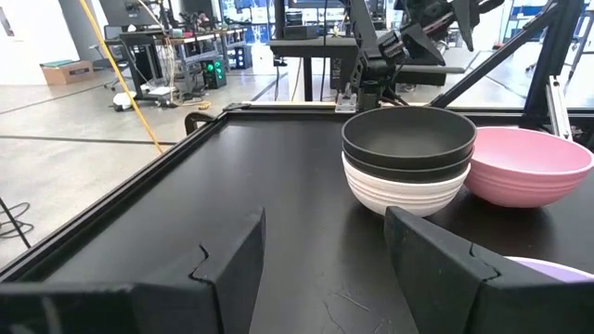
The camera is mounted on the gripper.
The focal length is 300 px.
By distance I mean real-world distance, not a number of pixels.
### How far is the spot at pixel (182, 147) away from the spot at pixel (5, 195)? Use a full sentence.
The spot at pixel (182, 147) and the spot at pixel (5, 195) sit about 96.6in from each other.

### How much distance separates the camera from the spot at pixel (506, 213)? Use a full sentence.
Relative to the camera, the spot at pixel (506, 213) sits at a depth of 15.1in.

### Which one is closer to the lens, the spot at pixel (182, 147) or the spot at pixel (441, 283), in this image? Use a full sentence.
Of the spot at pixel (182, 147) and the spot at pixel (441, 283), the one in front from the camera's view is the spot at pixel (441, 283).

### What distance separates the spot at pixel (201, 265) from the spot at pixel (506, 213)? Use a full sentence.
Measured point to point, the spot at pixel (201, 265) and the spot at pixel (506, 213) are 16.9in apart.

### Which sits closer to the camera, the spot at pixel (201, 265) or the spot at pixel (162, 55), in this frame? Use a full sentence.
Of the spot at pixel (201, 265) and the spot at pixel (162, 55), the lower depth value goes to the spot at pixel (201, 265).

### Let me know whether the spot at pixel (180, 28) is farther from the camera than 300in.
no

